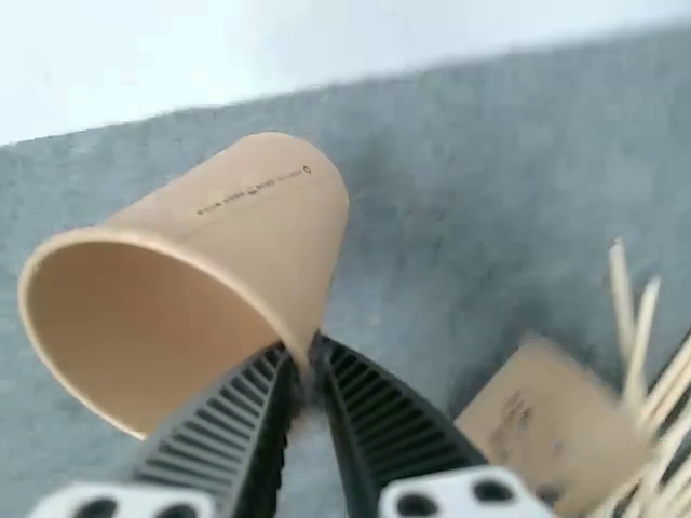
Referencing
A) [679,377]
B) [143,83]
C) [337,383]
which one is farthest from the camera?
[143,83]

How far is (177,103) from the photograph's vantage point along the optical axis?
32.6 cm

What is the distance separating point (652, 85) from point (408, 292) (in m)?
0.17

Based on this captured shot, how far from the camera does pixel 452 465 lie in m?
0.09

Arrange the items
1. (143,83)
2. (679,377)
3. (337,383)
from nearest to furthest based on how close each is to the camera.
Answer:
(337,383) → (679,377) → (143,83)

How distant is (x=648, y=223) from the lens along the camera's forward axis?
252 millimetres

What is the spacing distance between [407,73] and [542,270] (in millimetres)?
140

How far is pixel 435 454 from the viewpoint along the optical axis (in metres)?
0.09

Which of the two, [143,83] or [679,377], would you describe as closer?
[679,377]

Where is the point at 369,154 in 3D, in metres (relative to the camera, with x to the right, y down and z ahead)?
(0.021, -0.059, 0.288)

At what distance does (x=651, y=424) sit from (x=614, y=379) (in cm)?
2.7

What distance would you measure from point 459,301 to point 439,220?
4.6 cm

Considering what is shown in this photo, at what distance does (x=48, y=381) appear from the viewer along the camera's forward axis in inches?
11.42

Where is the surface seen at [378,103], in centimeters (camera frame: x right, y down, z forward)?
(2.6, -9.1, 29.5)

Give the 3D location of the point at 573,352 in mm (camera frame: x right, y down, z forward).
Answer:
(121, 49, 249)

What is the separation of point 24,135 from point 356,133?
0.23 m

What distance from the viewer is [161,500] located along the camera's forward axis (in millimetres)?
71

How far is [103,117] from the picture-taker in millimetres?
335

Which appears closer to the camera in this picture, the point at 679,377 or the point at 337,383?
the point at 337,383

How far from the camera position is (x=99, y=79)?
302mm

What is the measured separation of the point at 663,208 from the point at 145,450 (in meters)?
0.27

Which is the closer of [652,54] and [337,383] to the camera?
[337,383]

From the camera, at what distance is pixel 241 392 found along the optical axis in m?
0.10
